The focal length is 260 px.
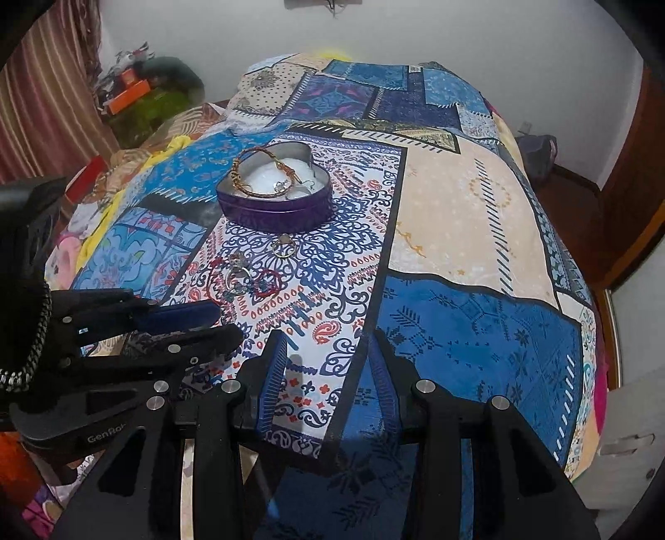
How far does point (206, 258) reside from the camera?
0.20 meters

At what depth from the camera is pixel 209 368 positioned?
0.450 feet

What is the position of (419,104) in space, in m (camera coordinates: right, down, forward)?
(0.240, -0.429, 0.508)

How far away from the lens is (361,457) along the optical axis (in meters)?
0.09

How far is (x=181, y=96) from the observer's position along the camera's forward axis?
1.23 metres

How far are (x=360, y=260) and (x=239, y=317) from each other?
9.2 centimetres

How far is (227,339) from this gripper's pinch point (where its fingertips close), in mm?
58

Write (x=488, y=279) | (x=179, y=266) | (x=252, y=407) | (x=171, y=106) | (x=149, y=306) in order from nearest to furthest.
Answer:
(x=252, y=407), (x=149, y=306), (x=488, y=279), (x=179, y=266), (x=171, y=106)

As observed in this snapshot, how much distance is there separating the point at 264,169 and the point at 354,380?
207 millimetres

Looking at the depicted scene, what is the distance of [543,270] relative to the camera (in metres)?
0.17

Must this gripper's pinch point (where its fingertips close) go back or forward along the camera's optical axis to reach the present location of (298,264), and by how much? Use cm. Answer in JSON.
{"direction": "forward", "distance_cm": 5.4}

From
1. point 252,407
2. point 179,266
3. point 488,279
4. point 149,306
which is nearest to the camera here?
point 252,407

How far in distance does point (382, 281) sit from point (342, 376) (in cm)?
7.3

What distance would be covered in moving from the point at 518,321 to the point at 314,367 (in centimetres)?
14.2

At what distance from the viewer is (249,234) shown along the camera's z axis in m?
0.21

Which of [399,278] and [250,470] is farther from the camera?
[399,278]

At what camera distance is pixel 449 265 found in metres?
0.18

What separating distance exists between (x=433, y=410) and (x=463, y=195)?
0.779ft

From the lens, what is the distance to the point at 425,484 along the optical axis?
0.04 m

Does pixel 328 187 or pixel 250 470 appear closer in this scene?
pixel 250 470

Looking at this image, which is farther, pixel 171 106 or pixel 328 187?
pixel 171 106

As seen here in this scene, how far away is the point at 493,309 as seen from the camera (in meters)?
0.15

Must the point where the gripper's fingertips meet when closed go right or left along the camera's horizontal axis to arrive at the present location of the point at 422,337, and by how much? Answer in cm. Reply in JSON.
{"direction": "right", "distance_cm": 5.4}

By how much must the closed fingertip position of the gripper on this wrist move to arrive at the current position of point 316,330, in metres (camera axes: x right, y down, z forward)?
(-0.006, -0.004, 0.019)

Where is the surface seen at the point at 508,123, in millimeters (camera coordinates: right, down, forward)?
(1116, -915, 1047)

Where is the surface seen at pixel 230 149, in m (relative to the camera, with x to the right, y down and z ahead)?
(-0.139, -0.186, 0.331)

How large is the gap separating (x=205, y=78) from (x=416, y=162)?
175.9 cm
